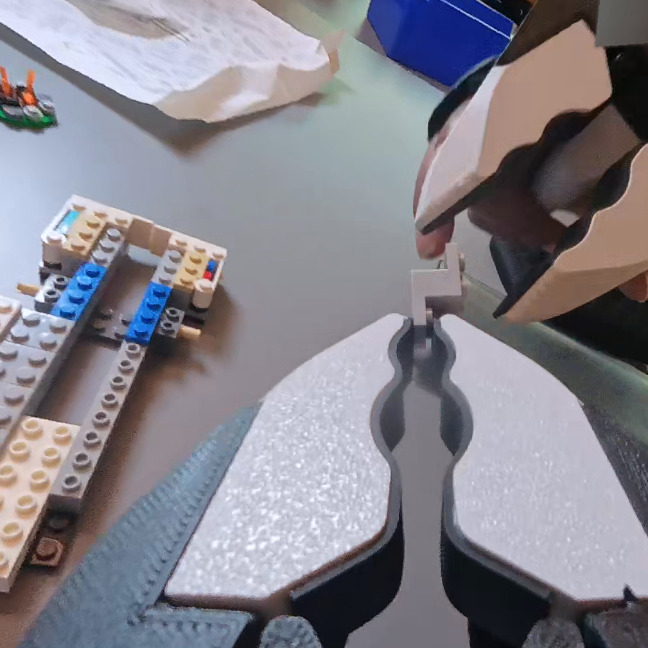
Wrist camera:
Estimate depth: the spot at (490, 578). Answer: That's 2.5 in.
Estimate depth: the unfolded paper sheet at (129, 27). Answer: That's 17.0 in.
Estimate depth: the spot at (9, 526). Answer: That's 6.1 in.
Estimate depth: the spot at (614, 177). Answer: That's 6.2 in.
